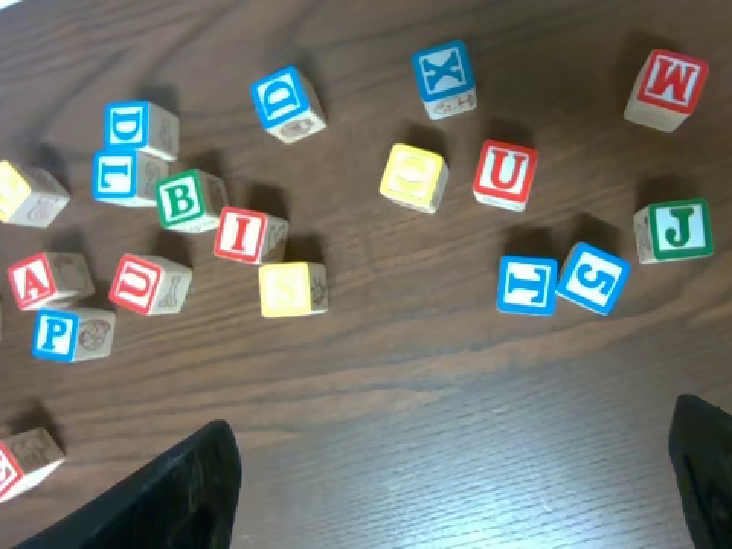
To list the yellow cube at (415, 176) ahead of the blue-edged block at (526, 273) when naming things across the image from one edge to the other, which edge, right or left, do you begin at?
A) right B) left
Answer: B) left
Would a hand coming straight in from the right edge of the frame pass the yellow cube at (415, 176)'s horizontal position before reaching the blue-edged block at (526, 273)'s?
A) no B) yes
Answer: A) no
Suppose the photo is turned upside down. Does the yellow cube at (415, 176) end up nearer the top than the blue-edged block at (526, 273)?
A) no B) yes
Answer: A) no
